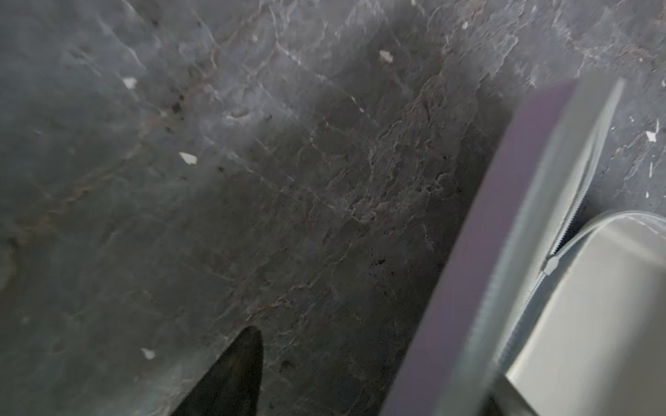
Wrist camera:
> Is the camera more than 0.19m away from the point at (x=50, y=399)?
no
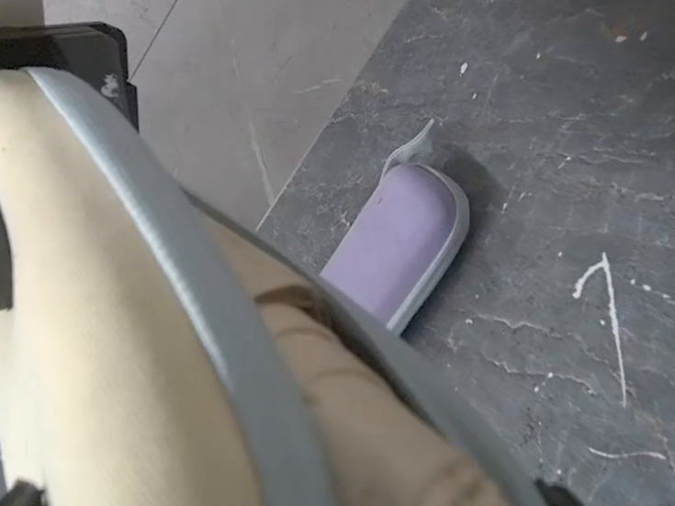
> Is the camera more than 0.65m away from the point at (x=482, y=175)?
no
